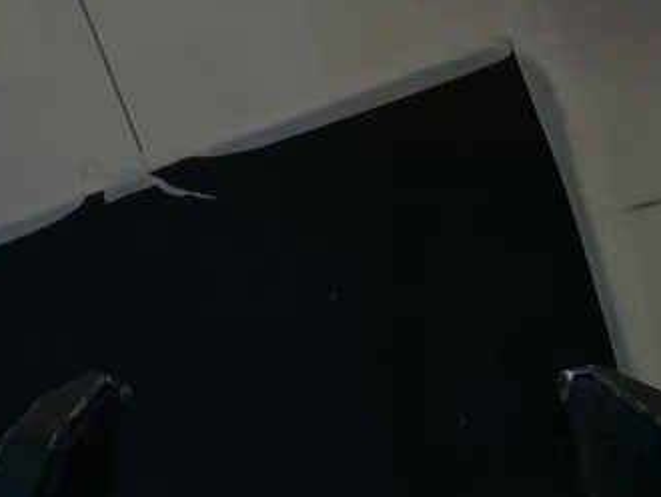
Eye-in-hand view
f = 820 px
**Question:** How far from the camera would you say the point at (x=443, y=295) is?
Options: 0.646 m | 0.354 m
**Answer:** 0.646 m

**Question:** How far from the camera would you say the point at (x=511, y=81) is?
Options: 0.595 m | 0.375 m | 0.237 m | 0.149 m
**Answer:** 0.595 m

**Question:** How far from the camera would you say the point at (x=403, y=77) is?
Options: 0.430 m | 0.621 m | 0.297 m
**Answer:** 0.621 m

